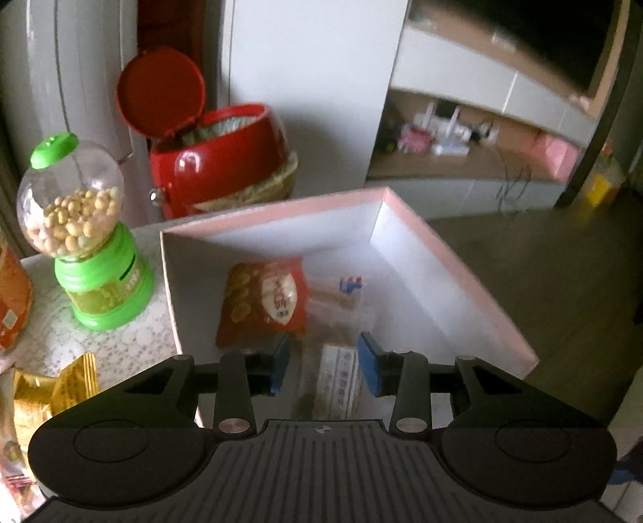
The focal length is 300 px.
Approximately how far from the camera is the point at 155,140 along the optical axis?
45.2cm

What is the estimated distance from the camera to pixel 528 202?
148.6 cm

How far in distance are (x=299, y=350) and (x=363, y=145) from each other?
800mm

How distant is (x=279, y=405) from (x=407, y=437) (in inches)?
5.55

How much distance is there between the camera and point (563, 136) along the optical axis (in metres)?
1.273

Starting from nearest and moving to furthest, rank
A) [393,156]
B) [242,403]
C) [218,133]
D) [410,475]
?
1. [410,475]
2. [242,403]
3. [218,133]
4. [393,156]

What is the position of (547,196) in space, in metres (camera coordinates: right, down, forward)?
(1.482, -0.462, 1.527)

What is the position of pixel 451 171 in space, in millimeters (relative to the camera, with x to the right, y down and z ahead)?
(543, -398, 1129)

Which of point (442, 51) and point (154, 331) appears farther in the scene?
point (442, 51)

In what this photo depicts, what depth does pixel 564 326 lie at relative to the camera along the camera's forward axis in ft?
3.212

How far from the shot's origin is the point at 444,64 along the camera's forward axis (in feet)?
2.434

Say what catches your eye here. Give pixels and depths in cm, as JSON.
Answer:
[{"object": "pink box", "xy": [447, 258], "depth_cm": 21.8}]

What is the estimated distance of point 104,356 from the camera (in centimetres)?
18.0

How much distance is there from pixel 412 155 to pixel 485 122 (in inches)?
25.90

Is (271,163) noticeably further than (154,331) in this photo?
Yes

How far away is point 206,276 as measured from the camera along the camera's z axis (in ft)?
0.766

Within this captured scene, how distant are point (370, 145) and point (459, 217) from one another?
0.721m

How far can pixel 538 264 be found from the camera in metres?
1.228
